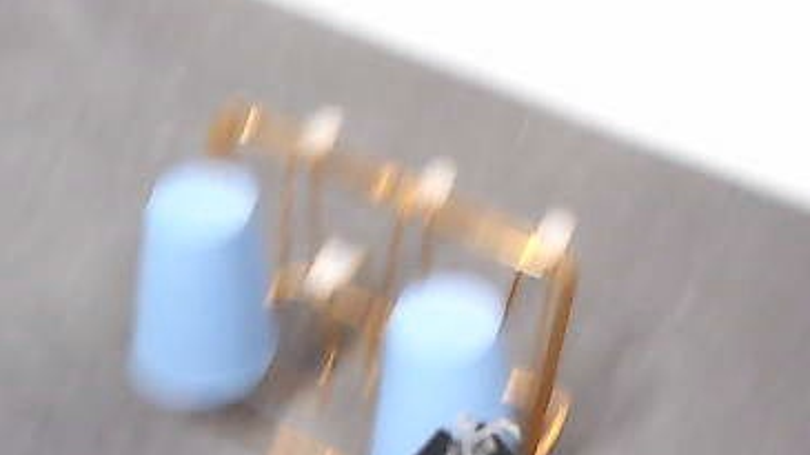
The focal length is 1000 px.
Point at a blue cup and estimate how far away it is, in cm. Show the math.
Location: (203, 338)
Edges: (137, 279), (267, 291)
Apparent size = √((267 − 137)² + (291 − 279)²) = 131 px
Real size ≈ 6.8 cm
Depth = focal length × real size / apparent size = 1000 × 6.8 / 131 = 51.9 cm
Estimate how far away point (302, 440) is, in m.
0.61
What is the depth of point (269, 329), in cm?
57.9
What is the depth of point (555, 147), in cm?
87.0
